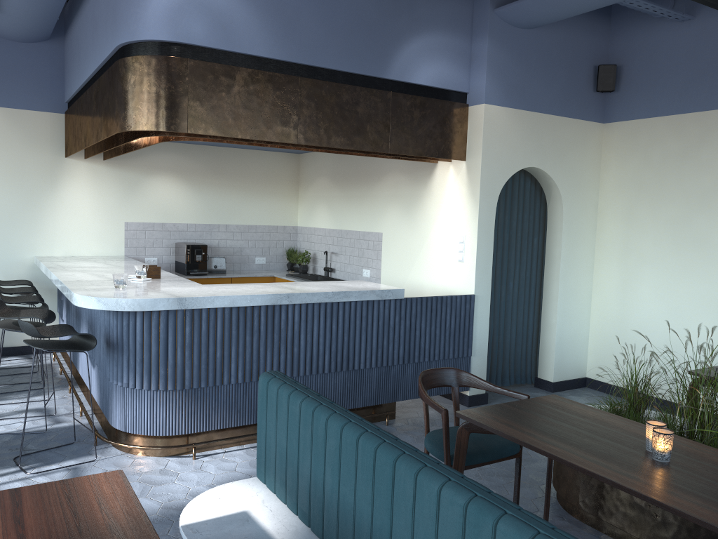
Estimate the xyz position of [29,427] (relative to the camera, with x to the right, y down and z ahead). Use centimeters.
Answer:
(-248, 119, 468)

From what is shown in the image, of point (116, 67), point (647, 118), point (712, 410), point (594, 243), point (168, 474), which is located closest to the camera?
point (712, 410)

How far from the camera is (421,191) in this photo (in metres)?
6.16

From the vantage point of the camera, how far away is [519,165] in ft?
18.6

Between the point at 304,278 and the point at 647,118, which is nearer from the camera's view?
the point at 647,118

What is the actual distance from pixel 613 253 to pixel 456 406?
3248mm

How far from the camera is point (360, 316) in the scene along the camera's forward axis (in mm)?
4881

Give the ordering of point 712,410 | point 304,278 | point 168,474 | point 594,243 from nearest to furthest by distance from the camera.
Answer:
point 712,410 → point 168,474 → point 594,243 → point 304,278

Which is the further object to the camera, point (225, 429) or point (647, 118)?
point (647, 118)

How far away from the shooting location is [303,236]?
8.37 m

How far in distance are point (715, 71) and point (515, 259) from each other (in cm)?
233

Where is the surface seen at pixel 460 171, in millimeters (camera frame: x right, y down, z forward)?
(921, -889, 5654)

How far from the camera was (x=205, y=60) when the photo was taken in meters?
4.32

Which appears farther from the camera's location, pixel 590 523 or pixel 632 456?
pixel 590 523

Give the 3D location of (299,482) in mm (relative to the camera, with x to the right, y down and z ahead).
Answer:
(-238, 855, 2497)

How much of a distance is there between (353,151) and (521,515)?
158 inches

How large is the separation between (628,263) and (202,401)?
4.17m

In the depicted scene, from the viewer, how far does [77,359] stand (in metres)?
5.78

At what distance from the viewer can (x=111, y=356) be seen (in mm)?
4286

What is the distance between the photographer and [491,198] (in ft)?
18.1

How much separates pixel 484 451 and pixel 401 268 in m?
3.33

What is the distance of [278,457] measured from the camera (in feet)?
8.75

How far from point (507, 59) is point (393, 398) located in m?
3.10
